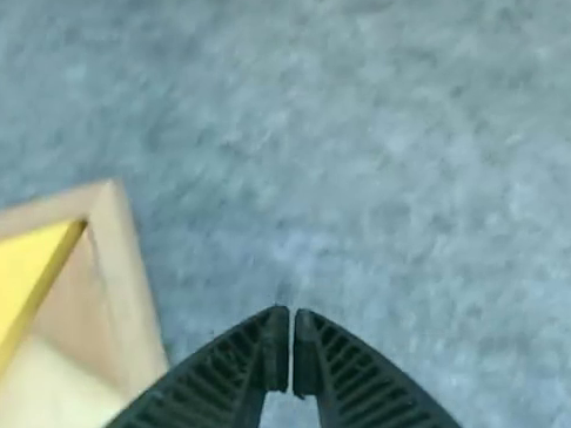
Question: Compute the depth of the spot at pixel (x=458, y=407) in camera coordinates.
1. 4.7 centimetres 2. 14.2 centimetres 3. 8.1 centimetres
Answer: 2. 14.2 centimetres

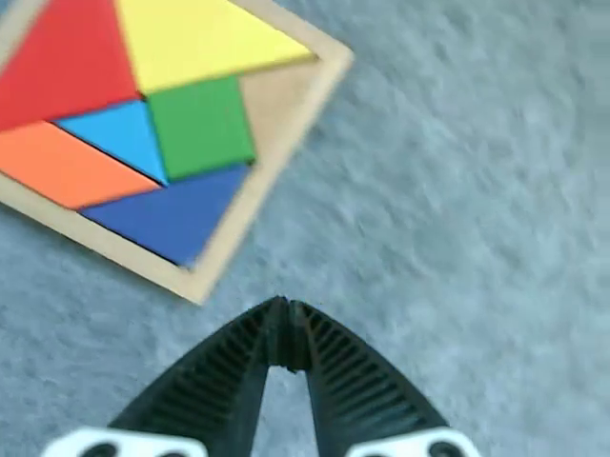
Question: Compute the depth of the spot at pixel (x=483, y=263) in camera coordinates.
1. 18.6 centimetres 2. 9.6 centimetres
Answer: 1. 18.6 centimetres

